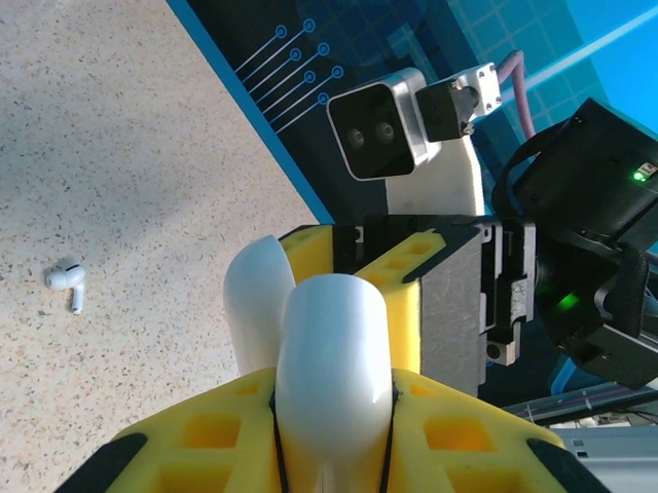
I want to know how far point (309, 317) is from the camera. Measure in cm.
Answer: About 7.2 cm.
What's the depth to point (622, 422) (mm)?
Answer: 646 mm.
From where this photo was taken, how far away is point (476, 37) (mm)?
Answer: Estimated at 509 mm.
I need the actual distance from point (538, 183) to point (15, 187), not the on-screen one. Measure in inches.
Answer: It comes to 13.0 in.
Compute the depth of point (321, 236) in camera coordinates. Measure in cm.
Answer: It's roughly 18.4 cm from the lens.
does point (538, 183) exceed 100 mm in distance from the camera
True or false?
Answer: true
